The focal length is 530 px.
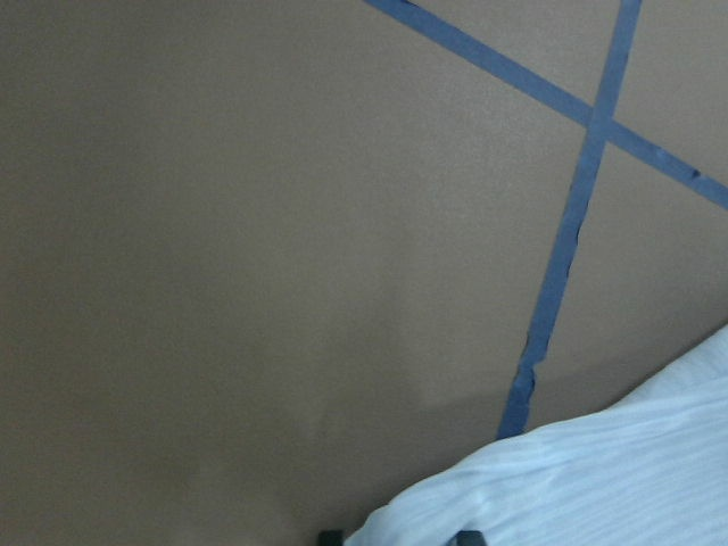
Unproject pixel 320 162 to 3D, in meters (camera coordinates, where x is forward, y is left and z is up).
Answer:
(0.174, 0.015, 0.038)

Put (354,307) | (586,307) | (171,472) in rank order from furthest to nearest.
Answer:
(586,307)
(354,307)
(171,472)

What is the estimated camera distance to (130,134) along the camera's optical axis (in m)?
0.16

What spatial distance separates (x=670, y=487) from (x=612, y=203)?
10.7cm

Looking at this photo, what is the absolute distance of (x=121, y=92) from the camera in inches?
6.25

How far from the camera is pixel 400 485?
166mm

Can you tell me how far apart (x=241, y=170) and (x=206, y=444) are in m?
0.08

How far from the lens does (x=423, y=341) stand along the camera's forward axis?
0.18 metres

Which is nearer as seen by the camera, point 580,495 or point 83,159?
point 83,159

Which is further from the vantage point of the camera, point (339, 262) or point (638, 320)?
point (638, 320)

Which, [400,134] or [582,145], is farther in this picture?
[582,145]

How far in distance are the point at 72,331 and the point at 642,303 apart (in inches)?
7.78

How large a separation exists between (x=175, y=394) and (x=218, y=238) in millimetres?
47

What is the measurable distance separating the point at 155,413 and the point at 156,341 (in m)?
0.02

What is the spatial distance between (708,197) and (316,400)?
185 millimetres

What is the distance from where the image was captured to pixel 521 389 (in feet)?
0.61

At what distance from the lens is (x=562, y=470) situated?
173 millimetres

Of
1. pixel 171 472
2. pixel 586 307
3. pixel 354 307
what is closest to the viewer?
pixel 171 472

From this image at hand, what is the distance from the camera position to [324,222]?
0.17 meters

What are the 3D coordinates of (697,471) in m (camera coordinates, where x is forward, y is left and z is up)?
(0.193, -0.122, -0.072)

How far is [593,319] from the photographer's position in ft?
0.65

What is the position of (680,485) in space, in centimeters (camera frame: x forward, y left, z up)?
(19.1, -11.5, -7.6)

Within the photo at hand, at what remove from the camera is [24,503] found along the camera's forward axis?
138 millimetres
